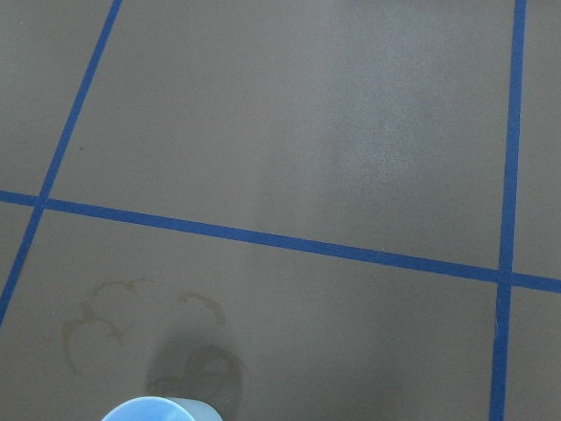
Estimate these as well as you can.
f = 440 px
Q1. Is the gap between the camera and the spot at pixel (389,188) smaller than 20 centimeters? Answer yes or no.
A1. No

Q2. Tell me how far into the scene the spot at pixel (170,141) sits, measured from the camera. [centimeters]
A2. It's roughly 40.4 centimeters from the lens.

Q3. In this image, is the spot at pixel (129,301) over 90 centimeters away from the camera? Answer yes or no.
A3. No

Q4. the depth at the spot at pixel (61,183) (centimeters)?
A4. That's 40.8 centimeters.

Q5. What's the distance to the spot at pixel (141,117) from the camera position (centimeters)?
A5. Its depth is about 41.6 centimeters.

